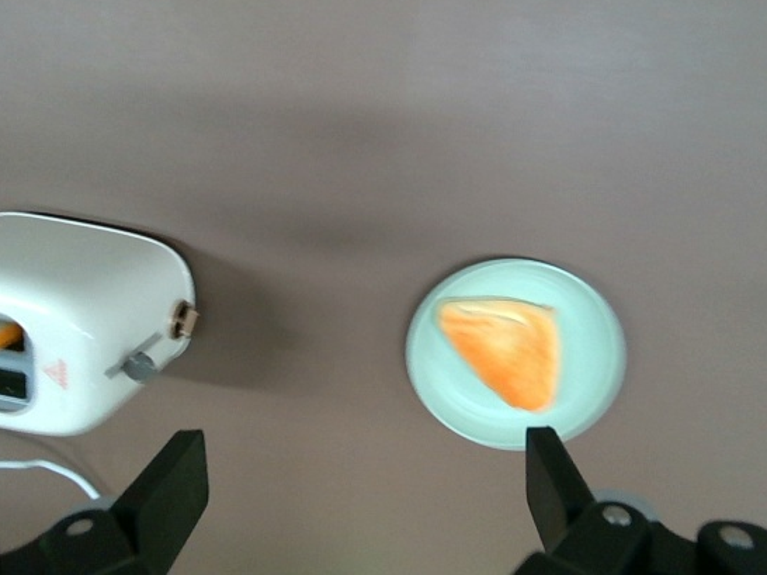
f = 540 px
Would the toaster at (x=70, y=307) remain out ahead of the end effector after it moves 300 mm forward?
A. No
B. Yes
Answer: A. No
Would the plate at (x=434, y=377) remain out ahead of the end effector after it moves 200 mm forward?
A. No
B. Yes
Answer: B. Yes
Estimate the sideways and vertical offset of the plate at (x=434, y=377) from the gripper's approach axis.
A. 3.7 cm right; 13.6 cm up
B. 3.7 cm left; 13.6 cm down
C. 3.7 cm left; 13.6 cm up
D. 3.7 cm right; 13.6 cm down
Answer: D. 3.7 cm right; 13.6 cm down
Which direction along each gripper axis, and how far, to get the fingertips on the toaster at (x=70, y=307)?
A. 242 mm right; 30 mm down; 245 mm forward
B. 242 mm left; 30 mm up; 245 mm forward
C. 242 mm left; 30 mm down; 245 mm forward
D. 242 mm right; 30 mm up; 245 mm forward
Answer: C. 242 mm left; 30 mm down; 245 mm forward
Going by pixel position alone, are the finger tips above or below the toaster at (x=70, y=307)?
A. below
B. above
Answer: A. below
